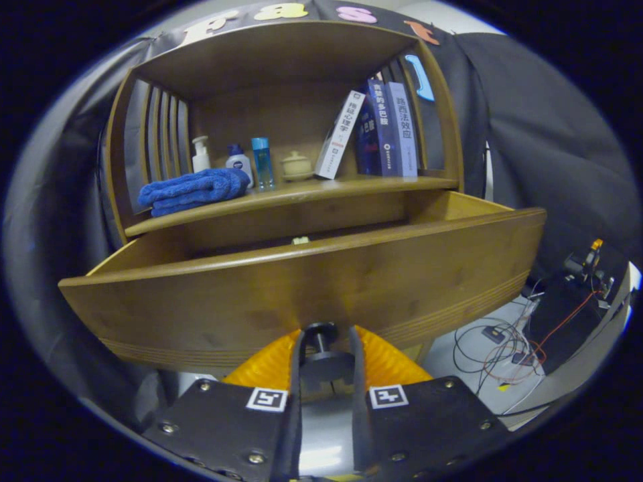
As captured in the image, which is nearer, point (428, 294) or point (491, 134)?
point (428, 294)

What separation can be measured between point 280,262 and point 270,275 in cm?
1.1

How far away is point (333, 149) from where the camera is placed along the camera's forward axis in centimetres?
41.0

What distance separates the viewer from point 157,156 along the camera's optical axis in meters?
0.323

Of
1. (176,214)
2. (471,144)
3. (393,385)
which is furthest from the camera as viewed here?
(471,144)

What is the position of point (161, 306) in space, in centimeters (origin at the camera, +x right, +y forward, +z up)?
(-11.3, 11.8, -5.1)

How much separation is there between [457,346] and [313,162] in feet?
3.347

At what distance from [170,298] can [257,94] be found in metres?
0.637

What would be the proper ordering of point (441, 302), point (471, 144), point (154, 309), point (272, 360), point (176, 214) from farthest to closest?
point (471, 144), point (176, 214), point (441, 302), point (154, 309), point (272, 360)

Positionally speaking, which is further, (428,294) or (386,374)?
(428,294)

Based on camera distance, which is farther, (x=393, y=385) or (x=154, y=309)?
(x=154, y=309)

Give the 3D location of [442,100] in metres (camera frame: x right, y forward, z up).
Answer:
(0.201, 0.253, 0.279)

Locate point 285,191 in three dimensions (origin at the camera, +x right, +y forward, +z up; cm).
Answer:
(-5.1, 30.1, 8.0)

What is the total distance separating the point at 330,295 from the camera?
5.20 inches

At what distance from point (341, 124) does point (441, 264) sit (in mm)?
390

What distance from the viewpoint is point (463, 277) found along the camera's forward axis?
0.154m

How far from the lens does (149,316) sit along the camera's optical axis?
0.119m

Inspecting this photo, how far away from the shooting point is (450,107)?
24.6cm

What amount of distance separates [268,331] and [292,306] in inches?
1.16

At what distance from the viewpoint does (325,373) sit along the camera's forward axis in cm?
10.7

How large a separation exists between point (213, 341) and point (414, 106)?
1.703 feet

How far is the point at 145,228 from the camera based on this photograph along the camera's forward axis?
0.781 feet

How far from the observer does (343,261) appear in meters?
0.125
